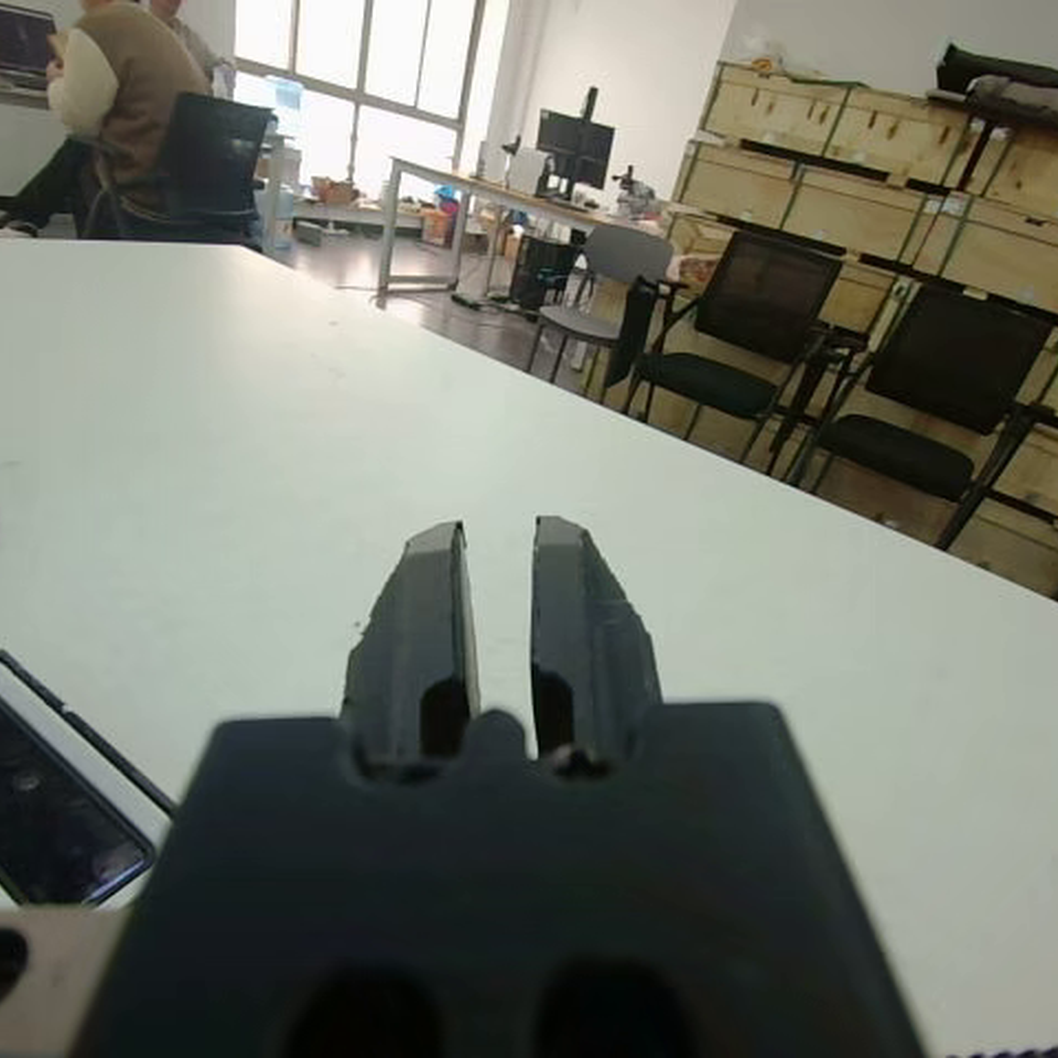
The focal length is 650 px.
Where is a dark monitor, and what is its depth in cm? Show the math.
Location: (583, 144)
Edges: (539, 142), (608, 156)
Apparent size = √((608 − 539)² + (156 − 142)²) = 70 px
Actual size ≈ 45.7 cm
Depth = focal length × actual size / apparent size = 650 × 45.7 / 70 = 424.4 cm
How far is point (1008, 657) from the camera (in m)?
0.409
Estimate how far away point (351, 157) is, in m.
4.714
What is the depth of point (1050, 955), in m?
0.228
